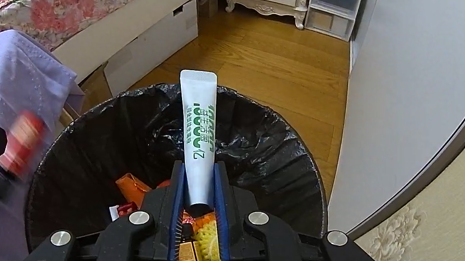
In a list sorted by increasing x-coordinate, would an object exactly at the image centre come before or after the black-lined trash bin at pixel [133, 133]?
after

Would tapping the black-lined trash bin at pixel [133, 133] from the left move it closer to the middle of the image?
yes

